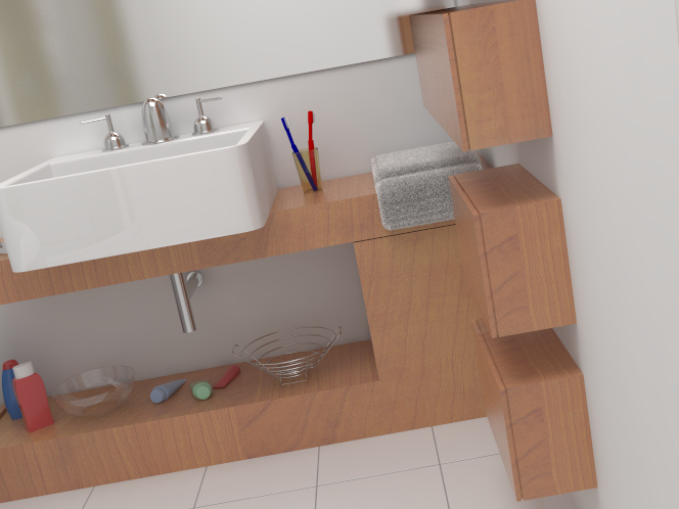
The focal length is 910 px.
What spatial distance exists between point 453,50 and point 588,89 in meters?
0.34

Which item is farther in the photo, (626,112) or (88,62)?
(88,62)

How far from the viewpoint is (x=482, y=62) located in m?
1.58

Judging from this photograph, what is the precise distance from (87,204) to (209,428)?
2.51 feet

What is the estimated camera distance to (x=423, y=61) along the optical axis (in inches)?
85.2

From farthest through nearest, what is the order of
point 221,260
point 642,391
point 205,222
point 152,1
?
1. point 152,1
2. point 221,260
3. point 205,222
4. point 642,391

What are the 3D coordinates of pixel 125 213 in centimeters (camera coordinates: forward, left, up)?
(229, 53, 10)

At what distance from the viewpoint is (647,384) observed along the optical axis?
127 centimetres

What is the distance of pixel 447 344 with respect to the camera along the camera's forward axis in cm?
257

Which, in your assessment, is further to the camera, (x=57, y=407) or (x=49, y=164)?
(x=57, y=407)

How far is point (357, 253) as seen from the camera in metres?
2.51

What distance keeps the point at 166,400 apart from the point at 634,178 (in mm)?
1934

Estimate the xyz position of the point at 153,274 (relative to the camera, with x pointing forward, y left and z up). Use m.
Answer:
(2.52, 0.51, -0.05)

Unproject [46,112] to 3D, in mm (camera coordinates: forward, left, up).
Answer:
(2763, 878, 426)

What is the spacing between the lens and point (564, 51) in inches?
55.2

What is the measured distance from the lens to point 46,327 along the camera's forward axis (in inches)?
116

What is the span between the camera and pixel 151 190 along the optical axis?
2.27 meters

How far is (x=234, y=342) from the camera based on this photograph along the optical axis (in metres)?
2.95

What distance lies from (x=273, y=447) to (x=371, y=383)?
0.34 metres

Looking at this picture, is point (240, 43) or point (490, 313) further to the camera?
point (240, 43)

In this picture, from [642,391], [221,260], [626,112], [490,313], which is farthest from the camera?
[221,260]

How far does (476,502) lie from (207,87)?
1429mm

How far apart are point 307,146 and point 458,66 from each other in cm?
125
